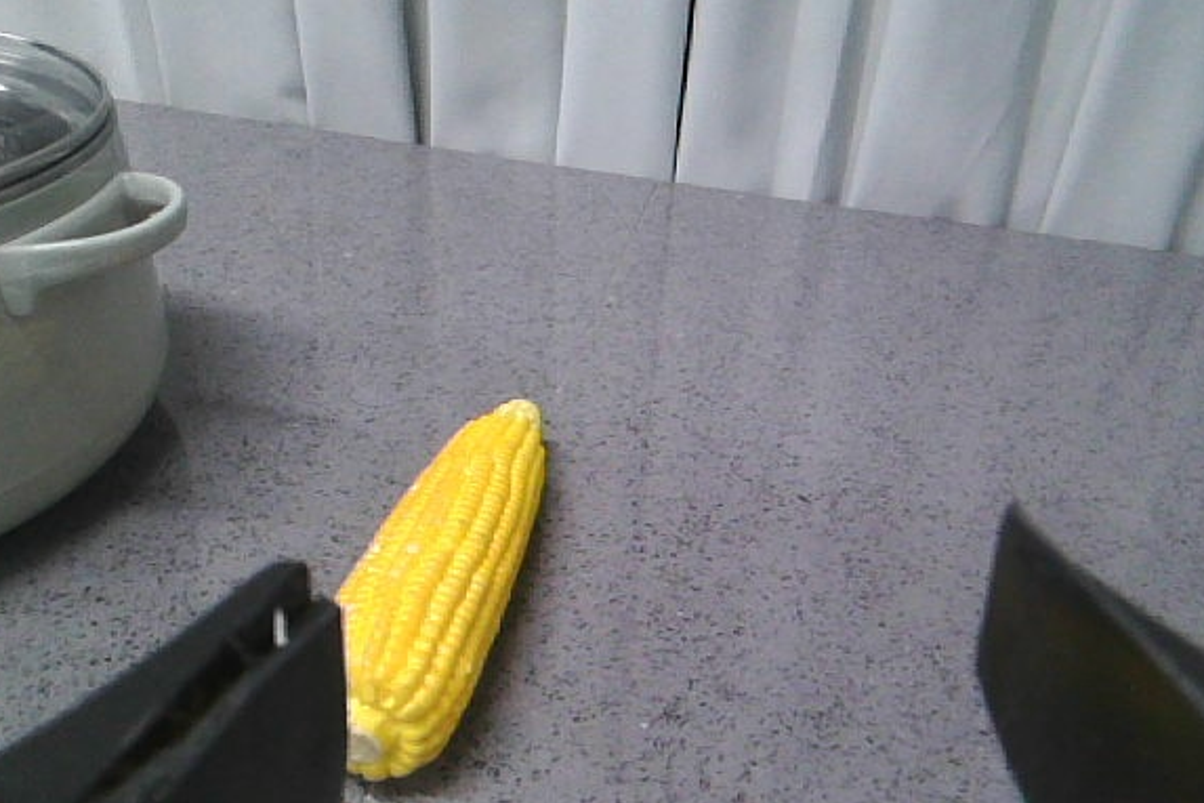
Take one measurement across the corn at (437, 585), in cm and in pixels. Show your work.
Real span ≈ 4.8 cm
Edges: (365, 556), (503, 612)
Span in the image = sqrt((503 - 365)^2 + (612 - 556)^2) = 149 px
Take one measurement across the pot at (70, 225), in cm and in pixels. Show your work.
Real span ≈ 16.6 cm
Edges: (78, 62), (78, 482)
Span in the image = 482 - 62 = 420 px
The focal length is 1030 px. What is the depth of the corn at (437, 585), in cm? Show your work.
Distance = focal length * real span / span in the image = 1030 * 4.8 / 149 = 33.2 cm
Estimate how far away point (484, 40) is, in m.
0.749
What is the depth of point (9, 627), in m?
0.352
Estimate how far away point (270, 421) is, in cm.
46.7
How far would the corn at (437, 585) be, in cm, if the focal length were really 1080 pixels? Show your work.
Distance = focal length * real span / span in the image = 1080 * 4.8 / 149 = 34.8 cm
